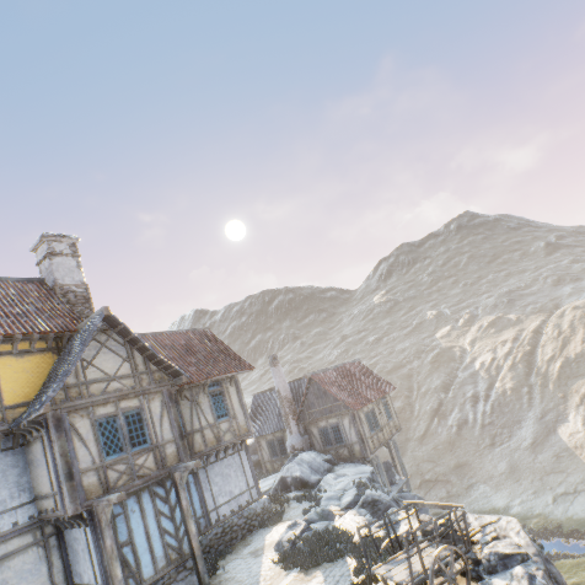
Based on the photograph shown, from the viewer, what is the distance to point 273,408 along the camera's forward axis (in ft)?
96.3

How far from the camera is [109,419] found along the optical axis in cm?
1322

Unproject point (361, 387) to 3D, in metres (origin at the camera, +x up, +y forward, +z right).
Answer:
(-6.83, 27.00, 4.98)

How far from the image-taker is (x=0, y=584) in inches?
448

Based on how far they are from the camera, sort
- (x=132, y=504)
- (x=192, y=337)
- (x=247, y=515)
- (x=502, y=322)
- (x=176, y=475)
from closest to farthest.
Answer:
(x=132, y=504), (x=176, y=475), (x=247, y=515), (x=192, y=337), (x=502, y=322)

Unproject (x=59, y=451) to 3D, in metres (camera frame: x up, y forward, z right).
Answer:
(-4.76, 11.85, -6.81)

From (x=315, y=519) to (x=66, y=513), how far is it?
327 inches

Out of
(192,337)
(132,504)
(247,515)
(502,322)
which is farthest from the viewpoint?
(502,322)

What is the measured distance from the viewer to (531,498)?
2957 cm

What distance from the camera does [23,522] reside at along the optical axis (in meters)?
12.3

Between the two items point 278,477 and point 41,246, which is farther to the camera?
point 278,477

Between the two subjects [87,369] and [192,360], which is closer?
[87,369]

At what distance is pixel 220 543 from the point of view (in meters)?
15.7

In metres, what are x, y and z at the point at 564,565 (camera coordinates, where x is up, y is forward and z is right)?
(-15.61, 20.15, 15.51)

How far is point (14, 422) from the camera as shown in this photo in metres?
12.8

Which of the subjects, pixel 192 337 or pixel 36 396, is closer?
pixel 36 396

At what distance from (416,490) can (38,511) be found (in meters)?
34.8

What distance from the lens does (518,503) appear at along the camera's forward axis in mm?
29827

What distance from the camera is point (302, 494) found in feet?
63.7

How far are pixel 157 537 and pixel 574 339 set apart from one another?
165ft

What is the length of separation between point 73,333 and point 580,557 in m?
29.5

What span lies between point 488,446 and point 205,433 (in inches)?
1351

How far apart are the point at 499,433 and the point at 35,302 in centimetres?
4263
